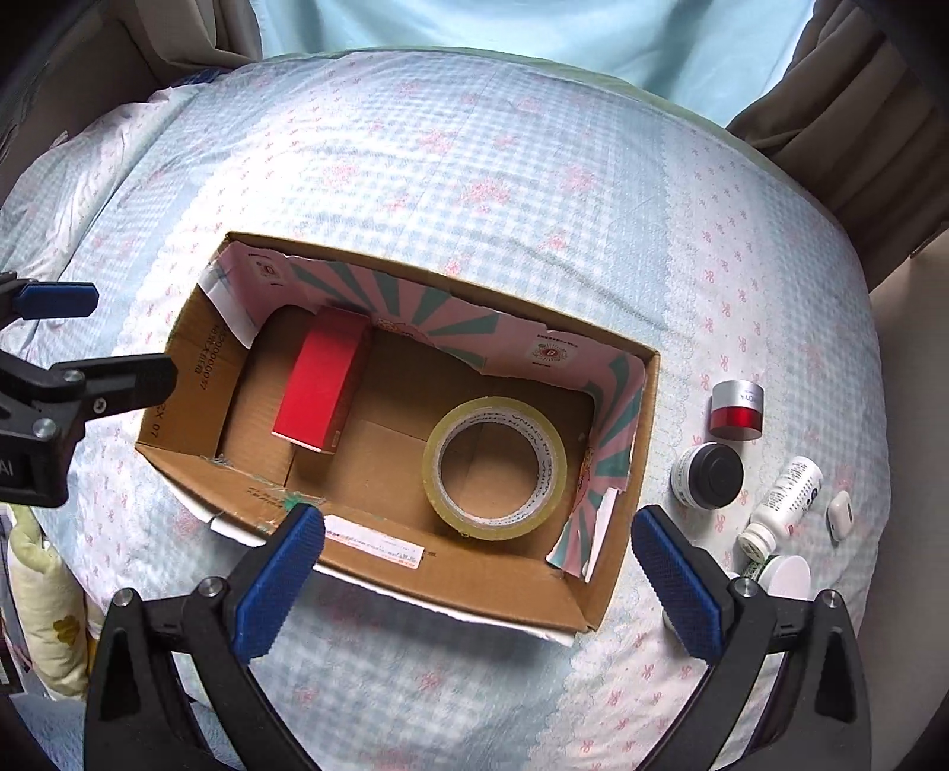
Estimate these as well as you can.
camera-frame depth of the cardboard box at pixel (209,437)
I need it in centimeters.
Approximately 23.9 cm.
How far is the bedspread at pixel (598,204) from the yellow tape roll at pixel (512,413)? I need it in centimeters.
Approximately 25.6 cm.
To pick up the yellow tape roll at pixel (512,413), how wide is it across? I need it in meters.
Approximately 0.094 m.
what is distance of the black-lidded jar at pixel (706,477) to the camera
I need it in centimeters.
Approximately 23.3 cm.
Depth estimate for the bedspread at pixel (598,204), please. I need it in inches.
Approximately 12.9 in.
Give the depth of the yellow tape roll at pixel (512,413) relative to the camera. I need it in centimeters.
Approximately 24.3 cm.
